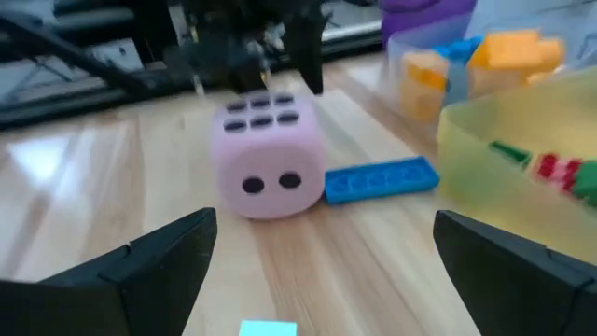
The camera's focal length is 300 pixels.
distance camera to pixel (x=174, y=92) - 47 centimeters
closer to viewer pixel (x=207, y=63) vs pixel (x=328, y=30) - Pixel (x=207, y=63)
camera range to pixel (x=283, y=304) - 19 centimeters
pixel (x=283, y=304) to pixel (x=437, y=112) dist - 25 centimeters
